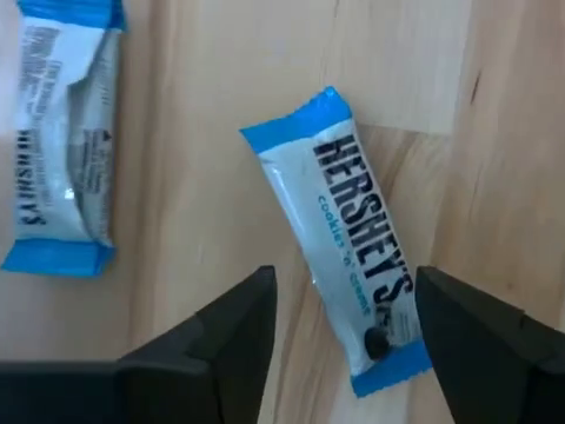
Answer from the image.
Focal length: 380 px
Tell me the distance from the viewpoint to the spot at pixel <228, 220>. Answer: The camera's distance to the spot at pixel <228, 220> comes out to 13 centimeters.
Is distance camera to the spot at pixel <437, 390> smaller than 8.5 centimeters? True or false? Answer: false
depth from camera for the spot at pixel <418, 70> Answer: The distance from the camera to the spot at pixel <418, 70> is 12 centimeters.
